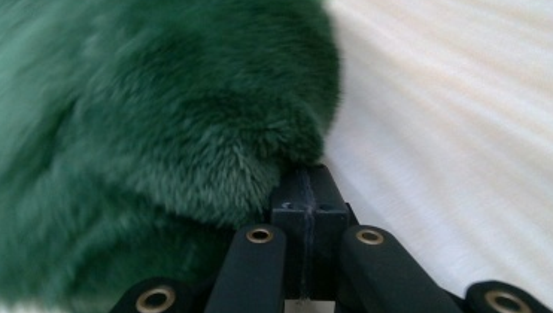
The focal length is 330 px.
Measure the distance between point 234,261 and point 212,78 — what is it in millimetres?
43

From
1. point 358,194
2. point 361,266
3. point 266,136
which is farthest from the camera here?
point 358,194

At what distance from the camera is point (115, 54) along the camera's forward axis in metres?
0.072

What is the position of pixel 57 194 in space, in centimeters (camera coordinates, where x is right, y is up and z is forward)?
(-5.1, -0.9, 7.3)

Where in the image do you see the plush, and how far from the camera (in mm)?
(134, 130), 74 mm

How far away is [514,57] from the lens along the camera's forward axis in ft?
0.451

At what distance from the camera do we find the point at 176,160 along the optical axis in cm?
7.6

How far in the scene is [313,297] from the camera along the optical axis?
78 millimetres

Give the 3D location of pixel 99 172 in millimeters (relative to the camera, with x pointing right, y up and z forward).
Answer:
(-42, -4, 74)

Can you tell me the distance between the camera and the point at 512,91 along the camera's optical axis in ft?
0.427

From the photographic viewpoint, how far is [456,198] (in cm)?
11.3

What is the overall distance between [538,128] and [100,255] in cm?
14.9

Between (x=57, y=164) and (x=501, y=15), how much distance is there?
7.15 inches

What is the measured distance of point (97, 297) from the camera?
78 millimetres

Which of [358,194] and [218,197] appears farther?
[358,194]

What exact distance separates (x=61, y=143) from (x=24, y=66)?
3.6 centimetres

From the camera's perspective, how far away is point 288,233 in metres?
0.076

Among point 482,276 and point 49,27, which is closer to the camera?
point 49,27
